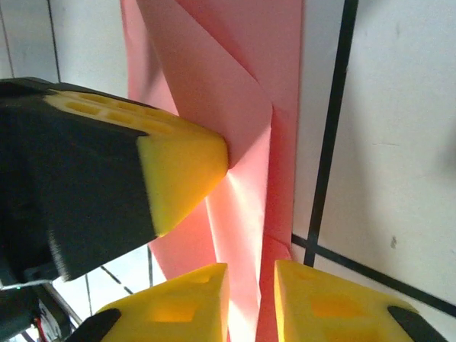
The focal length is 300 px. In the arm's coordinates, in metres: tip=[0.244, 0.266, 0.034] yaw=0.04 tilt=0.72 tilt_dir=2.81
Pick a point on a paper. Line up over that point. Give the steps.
Paper: pixel (224, 38)
Spot straight below the gripper: (292, 247)
Error right in the picture ~ -0.027 m
Error up in the picture ~ 0.075 m
Picture right, in the arm's axes = (cos(yaw), sin(yaw)) = (cos(0.04), sin(0.04)) = (0.999, 0.040)
Picture up, in the arm's axes = (-sin(yaw), cos(yaw)) = (-0.040, 0.999)
Move = error right * picture right + error up * picture up = -0.027 * (0.999, 0.040) + 0.075 * (-0.040, 0.999) = (-0.030, 0.074) m
New position = tip + move = (0.244, 0.266) + (-0.030, 0.074) = (0.214, 0.340) m
Distance to move = sqrt((-0.030)**2 + 0.074**2) = 0.080 m
Lined up already (within 0.02 m)? 0.080 >= 0.02, so no
